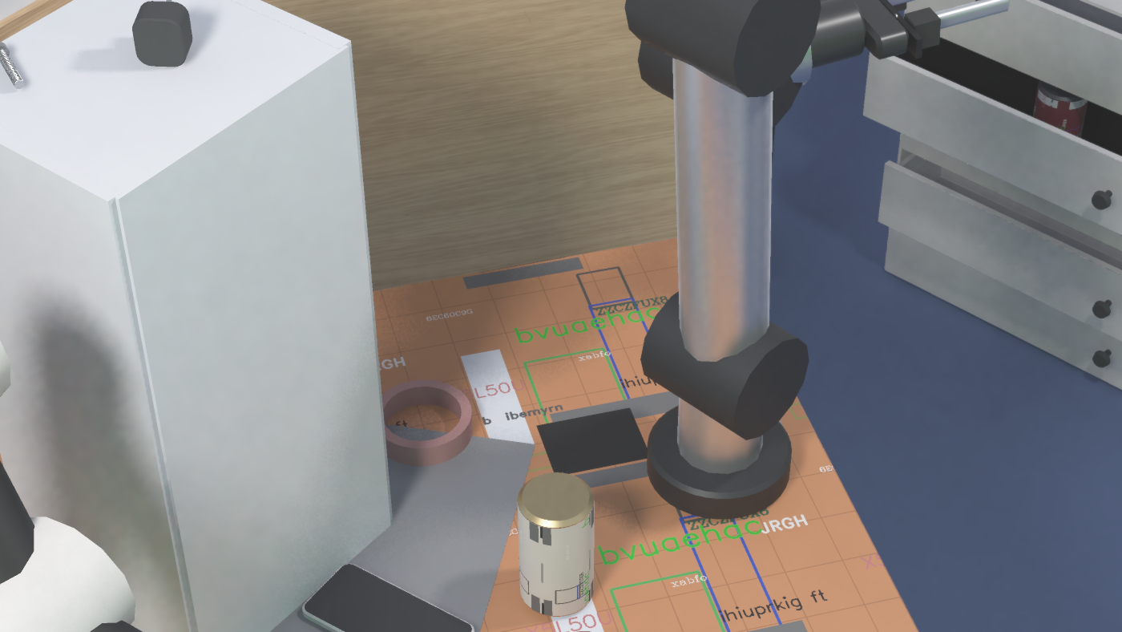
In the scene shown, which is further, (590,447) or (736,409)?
(590,447)

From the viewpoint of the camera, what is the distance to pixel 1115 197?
2.931m

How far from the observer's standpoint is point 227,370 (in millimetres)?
1631

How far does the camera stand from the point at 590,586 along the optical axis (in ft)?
6.059

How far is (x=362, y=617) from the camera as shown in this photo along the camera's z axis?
183.9 cm

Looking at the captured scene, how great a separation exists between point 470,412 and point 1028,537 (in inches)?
51.47

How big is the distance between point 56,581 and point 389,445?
678mm

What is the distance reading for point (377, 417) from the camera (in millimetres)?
1839

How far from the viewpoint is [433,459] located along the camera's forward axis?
1989 millimetres

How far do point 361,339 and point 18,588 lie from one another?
0.505 meters

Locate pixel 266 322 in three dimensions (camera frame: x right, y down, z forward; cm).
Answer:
(-23.3, 0.5, 164.8)

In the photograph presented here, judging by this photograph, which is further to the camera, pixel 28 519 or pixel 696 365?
pixel 696 365

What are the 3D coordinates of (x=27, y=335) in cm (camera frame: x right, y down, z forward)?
(-41.8, 1.5, 163.5)

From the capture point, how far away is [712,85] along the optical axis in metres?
1.630

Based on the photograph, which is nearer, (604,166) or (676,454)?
(676,454)

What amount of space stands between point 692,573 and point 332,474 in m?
0.340

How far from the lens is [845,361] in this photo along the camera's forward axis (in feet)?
10.950
